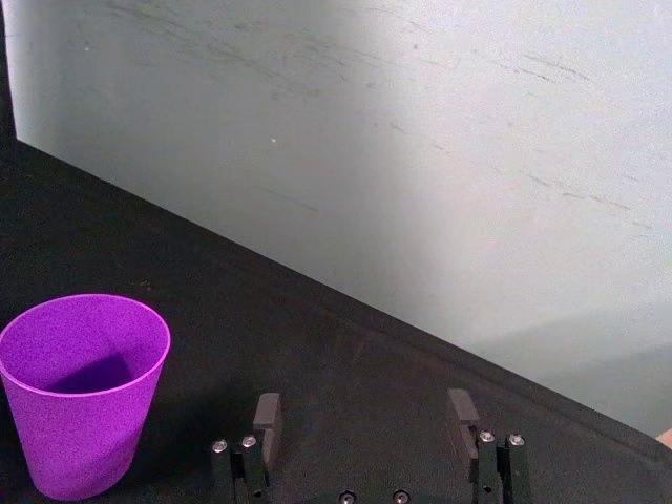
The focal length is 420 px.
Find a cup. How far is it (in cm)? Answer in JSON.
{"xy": [82, 357], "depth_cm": 20.8}
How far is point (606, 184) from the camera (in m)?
0.58
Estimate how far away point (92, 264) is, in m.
0.35
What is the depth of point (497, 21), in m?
0.55
